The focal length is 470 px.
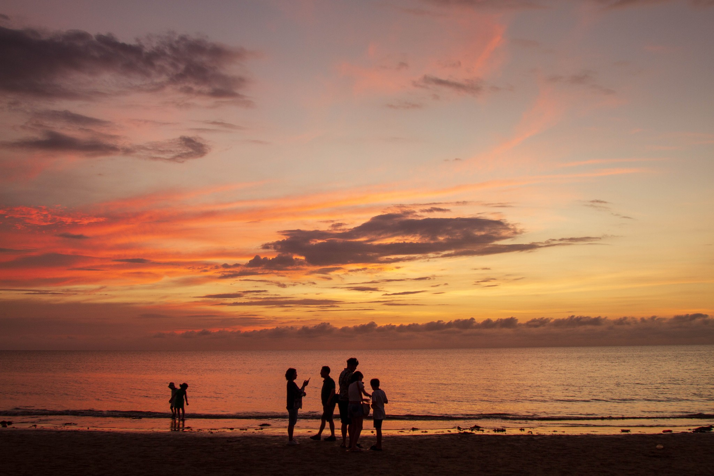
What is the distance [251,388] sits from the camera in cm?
4934

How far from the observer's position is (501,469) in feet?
37.5

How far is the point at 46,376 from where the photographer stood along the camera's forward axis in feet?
226

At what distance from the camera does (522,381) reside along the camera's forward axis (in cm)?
5719

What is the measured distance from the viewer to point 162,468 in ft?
36.5

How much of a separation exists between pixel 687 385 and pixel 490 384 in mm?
20966

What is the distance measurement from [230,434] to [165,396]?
25.8 m

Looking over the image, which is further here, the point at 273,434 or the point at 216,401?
the point at 216,401

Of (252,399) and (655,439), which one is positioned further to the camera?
(252,399)

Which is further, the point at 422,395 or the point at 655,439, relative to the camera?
the point at 422,395

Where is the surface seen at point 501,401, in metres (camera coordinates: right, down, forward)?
(11.32, 12.81, 36.62)

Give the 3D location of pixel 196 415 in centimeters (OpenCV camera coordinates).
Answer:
(-927, 1029, 2706)

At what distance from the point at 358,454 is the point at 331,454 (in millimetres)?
719

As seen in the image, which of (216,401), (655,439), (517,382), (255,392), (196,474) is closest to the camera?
(196,474)

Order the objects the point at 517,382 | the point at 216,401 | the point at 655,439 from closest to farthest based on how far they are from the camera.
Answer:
the point at 655,439 → the point at 216,401 → the point at 517,382

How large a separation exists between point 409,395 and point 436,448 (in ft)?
91.2

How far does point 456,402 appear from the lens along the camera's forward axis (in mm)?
36094

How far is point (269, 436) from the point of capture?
16.8 meters

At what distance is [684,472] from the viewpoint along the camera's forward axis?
11.1 m

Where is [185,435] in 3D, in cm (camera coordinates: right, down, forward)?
(-620, 714, 1689)

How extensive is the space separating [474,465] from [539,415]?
1968cm

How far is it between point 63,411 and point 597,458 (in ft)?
96.3

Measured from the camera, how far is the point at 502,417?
2758 cm
